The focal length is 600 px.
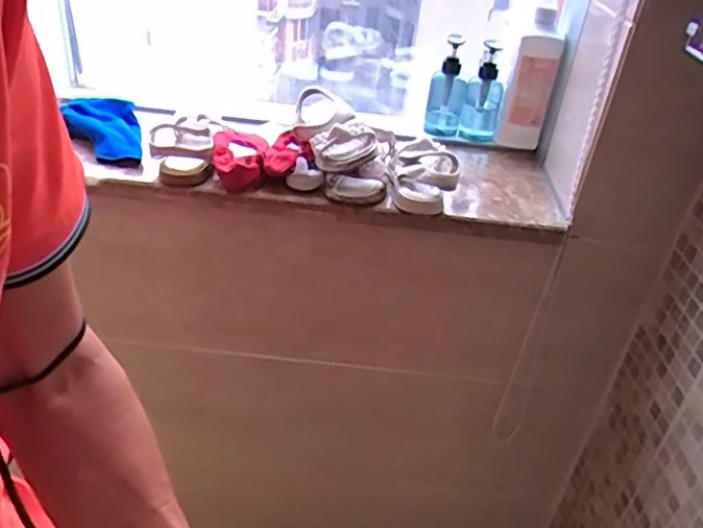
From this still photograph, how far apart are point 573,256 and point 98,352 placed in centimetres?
66.6

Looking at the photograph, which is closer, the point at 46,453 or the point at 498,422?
the point at 46,453

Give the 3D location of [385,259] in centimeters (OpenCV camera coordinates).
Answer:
(4.8, -0.7, 85.8)

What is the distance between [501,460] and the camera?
42.64 inches

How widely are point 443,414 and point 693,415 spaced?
0.405 m

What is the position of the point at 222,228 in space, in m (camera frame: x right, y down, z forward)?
(-0.174, -0.049, 0.816)

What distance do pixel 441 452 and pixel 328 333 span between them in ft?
1.076

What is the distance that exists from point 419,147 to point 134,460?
59.3 cm

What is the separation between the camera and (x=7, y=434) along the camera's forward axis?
0.357m

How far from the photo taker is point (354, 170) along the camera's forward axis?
762 millimetres

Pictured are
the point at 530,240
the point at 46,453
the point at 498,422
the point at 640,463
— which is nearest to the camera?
the point at 46,453

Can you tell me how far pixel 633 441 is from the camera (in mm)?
890

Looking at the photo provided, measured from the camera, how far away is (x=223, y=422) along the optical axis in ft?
3.520

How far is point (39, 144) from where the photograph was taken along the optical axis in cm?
29.0

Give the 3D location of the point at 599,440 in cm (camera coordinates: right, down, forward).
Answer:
(40.0, 28.6, 97.7)

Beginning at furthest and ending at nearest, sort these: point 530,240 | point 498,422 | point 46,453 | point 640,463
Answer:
point 498,422, point 640,463, point 530,240, point 46,453

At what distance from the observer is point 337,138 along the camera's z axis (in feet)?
2.492

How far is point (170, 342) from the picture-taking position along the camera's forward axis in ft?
3.208

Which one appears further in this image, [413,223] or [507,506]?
[507,506]

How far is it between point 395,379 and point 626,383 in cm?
36.4

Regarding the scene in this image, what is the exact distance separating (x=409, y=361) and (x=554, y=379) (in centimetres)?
23.1

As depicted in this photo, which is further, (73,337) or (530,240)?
(530,240)

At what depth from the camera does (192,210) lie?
796mm
